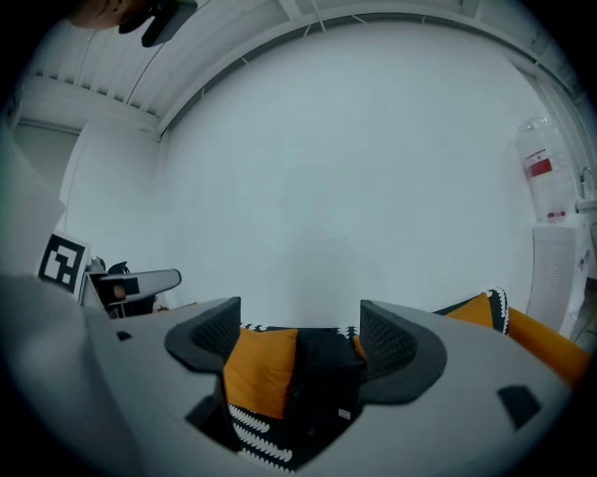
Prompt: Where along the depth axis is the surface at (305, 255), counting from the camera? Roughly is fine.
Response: about 0.55 m

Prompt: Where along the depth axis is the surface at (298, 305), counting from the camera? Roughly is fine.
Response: about 0.56 m

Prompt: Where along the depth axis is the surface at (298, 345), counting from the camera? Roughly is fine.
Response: about 0.47 m

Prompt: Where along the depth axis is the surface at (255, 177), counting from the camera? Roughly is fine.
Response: about 0.62 m

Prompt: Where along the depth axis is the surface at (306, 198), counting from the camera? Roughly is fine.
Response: about 0.54 m

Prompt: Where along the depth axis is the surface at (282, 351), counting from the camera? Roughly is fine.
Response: about 0.44 m

